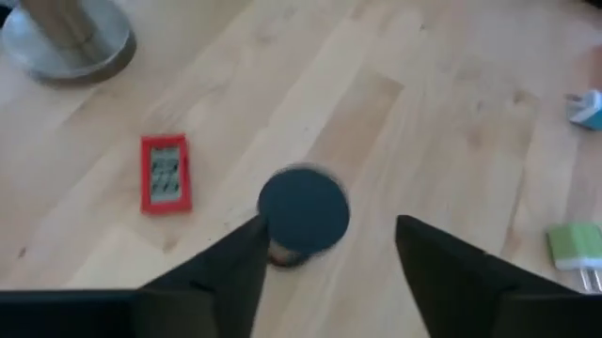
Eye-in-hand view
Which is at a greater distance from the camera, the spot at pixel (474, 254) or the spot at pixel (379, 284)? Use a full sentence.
For the spot at pixel (474, 254) versus the spot at pixel (379, 284), the deeper object is the spot at pixel (379, 284).
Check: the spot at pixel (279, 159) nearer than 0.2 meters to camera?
No.
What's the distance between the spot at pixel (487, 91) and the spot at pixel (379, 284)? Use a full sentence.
As the crow flies, the spot at pixel (487, 91) to the spot at pixel (379, 284) is 0.234 meters.
